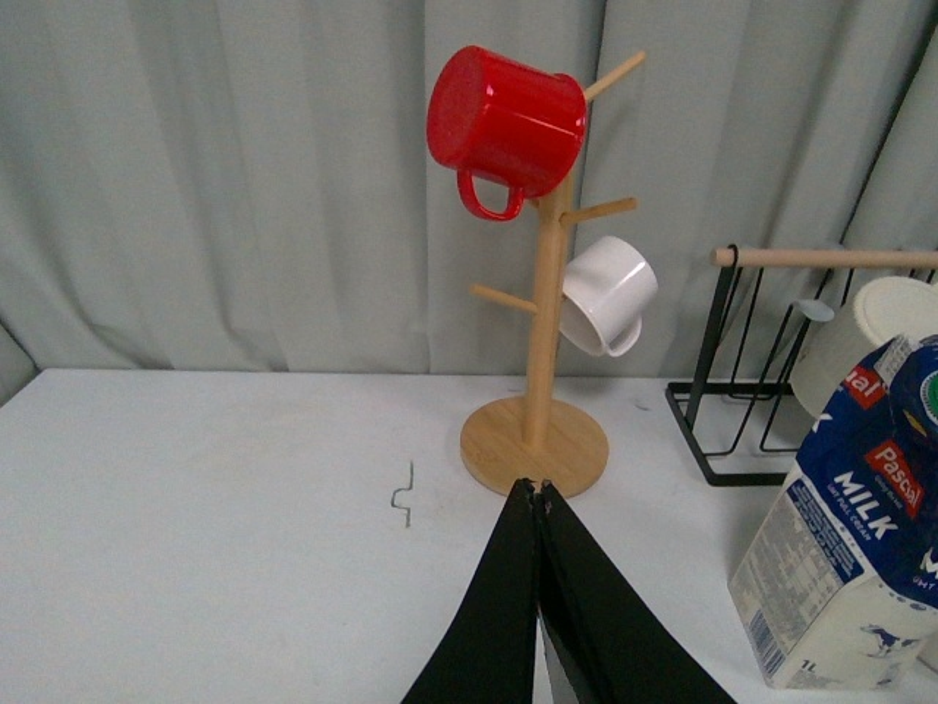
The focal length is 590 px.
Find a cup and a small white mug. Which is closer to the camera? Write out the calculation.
Cup: pixel (506, 121), depth ≈ 31.1 cm
Small white mug: pixel (610, 282), depth ≈ 43.0 cm
Compare the depths: 31.1 < 43.0
Closer: cup
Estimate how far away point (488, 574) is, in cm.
7.5
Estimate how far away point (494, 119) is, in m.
0.309
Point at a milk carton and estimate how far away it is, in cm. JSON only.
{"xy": [836, 580], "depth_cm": 29.1}
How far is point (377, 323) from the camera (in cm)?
55.3
